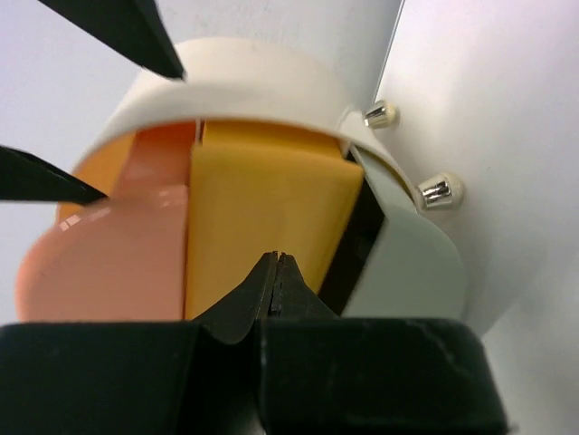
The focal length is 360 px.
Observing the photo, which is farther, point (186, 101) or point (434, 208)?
point (434, 208)

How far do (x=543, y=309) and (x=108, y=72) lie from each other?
0.456m

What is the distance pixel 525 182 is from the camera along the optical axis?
7.47 inches

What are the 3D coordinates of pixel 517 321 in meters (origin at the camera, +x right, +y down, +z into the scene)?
(0.120, 0.055, 0.188)

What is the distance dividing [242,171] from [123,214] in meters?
0.053

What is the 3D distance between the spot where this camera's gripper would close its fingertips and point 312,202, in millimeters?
37

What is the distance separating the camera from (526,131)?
0.629ft

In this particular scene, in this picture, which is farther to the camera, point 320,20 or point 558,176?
point 320,20

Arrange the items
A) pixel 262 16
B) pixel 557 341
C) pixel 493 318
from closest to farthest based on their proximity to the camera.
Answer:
1. pixel 557 341
2. pixel 493 318
3. pixel 262 16

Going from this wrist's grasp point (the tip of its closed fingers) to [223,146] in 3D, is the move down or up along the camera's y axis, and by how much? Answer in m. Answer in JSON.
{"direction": "up", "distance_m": 0.049}

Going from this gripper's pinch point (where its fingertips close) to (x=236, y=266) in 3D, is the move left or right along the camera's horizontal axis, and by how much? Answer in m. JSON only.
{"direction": "left", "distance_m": 0.021}

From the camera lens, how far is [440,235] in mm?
172

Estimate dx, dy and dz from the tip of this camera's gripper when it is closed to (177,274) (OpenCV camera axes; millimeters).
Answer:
(-48, 8, 17)

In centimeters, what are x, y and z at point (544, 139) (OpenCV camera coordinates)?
(13.0, -4.1, 18.1)

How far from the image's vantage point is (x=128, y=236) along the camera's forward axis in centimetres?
15.2

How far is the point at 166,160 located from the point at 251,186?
47 mm

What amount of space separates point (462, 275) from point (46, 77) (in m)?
0.462

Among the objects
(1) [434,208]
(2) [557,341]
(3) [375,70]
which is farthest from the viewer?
(3) [375,70]

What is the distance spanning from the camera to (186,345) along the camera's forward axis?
1.37 inches

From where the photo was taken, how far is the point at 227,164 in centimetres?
15.5

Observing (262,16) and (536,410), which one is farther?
(262,16)

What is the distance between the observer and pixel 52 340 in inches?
1.31

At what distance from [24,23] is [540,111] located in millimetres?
471

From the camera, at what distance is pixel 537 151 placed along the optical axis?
18.4 cm

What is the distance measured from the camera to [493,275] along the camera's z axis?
0.675 ft

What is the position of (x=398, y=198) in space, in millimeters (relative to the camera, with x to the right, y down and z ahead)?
(49, -9, 166)

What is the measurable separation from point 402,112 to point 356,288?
0.217m
